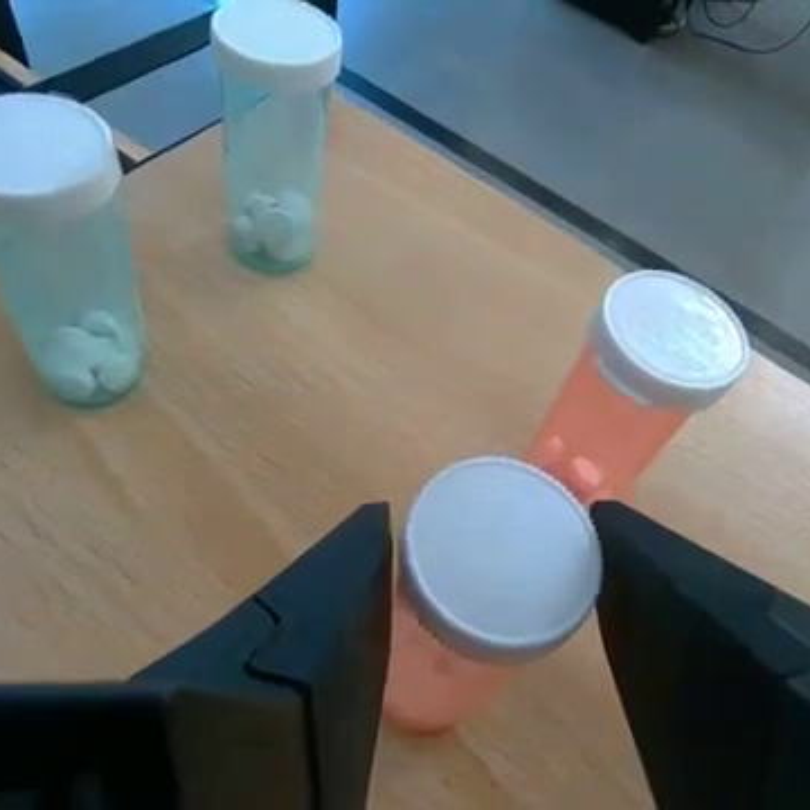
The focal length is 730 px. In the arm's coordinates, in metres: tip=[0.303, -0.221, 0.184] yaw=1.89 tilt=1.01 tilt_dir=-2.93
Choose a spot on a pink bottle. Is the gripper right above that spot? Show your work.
Pink bottle: at (484, 572)
Where the gripper would land: (502, 530)
Offset right in the picture ≈ -0.005 m
Offset up in the picture ≈ -0.012 m
Picture right, in the arm's axes = (cos(yaw), sin(yaw)) = (cos(1.89), sin(1.89)) = (-0.314, 0.949)
Picture up, in the arm's axes = (-sin(yaw), cos(yaw)) = (-0.949, -0.314)
Move = offset right · picture right + offset up · picture up = -0.005 · (-0.314, 0.949) + (-0.012) · (-0.949, -0.314) = (0.013, -0.001) m
Goal = tip + move = (0.303, -0.221) + (0.013, -0.001) = (0.316, -0.222) m
Distance to move = √(0.013² + (-0.001)²) = 0.013 m
Lined up (within 0.02 m)? 0.013 < 0.02, so yes
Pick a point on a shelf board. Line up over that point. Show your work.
Shelf board: at (217, 518)
Where the gripper would land: (502, 530)
Offset right in the picture ≈ -0.048 m
Offset up in the picture ≈ 0.022 m
Picture right, in the arm's axes = (cos(yaw), sin(yaw)) = (cos(1.89), sin(1.89)) = (-0.314, 0.949)
Picture up, in the arm's axes = (-sin(yaw), cos(yaw)) = (-0.949, -0.314)
Move = offset right · picture right + offset up · picture up = -0.048 · (-0.314, 0.949) + 0.022 · (-0.949, -0.314) = (-0.006, -0.052) m
Goal = tip + move = (0.303, -0.221) + (-0.006, -0.052) = (0.297, -0.273) m
Distance to move = √((-0.006)² + (-0.052)²) = 0.052 m
Lined up already (within 0.02 m)? 0.052 ≥ 0.02, so no
